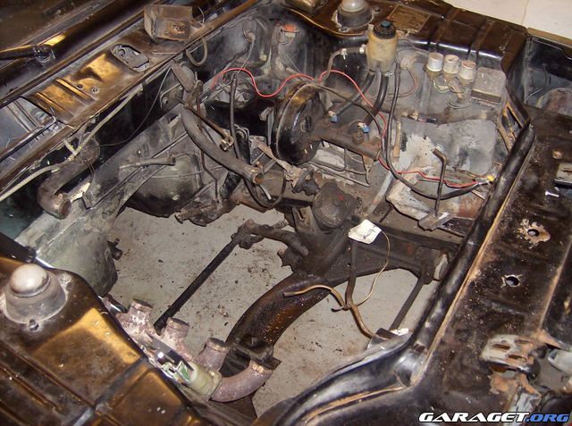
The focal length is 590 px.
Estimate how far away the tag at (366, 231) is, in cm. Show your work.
Opposite edges: (352, 227), (372, 242)
True span ~ 5.9 cm
Span in the image = sqrt((372 - 352)**2 + (242 - 227)**2) = 25 px
Depth = focal length * true span / span in the image = 590 * 5.9 / 25 = 139.2 cm
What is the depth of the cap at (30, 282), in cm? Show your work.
Opposite edges: (8, 280), (49, 280)
True span ~ 5.7 cm
Span in the image = 49 - 8 = 41 px
Depth = focal length * true span / span in the image = 590 * 5.7 / 41 = 82.0 cm
